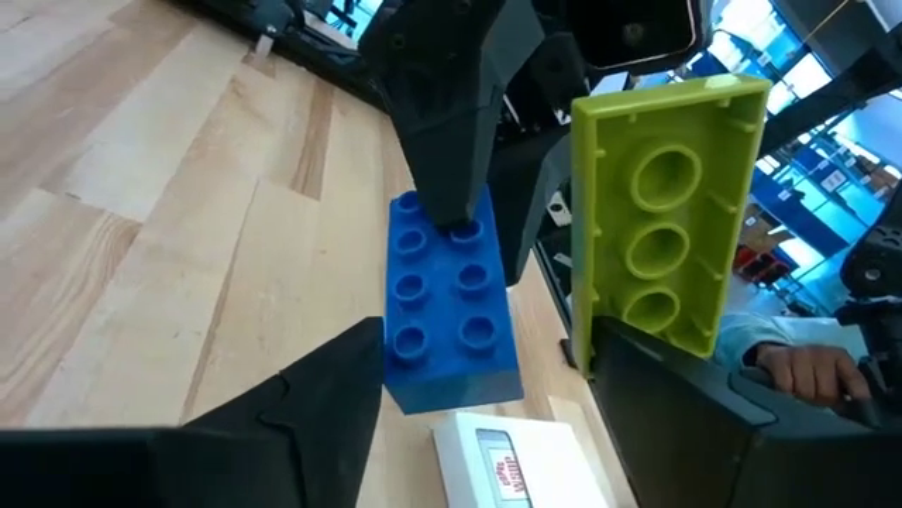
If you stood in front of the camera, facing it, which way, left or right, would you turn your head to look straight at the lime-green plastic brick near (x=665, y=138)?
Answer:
left
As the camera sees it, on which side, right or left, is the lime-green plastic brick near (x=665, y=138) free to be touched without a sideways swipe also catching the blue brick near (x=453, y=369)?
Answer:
right
